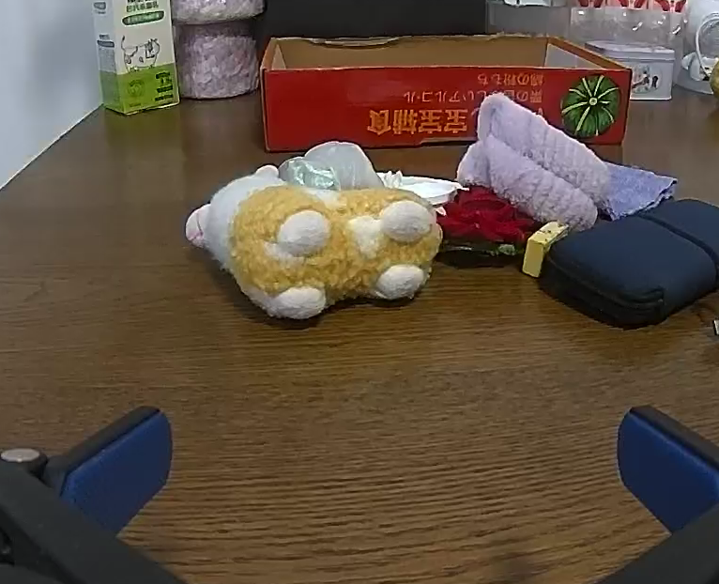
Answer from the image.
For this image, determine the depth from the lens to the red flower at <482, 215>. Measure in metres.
Roughly 0.360 m
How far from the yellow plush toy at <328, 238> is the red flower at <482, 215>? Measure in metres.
Roughly 0.092 m
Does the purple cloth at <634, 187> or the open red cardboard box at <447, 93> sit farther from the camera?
The open red cardboard box
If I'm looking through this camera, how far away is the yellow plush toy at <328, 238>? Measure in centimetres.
Roughly 31.4 cm
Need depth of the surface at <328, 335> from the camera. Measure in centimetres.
Roughly 32.3 cm
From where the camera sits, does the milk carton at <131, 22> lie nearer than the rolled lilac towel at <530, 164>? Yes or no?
No
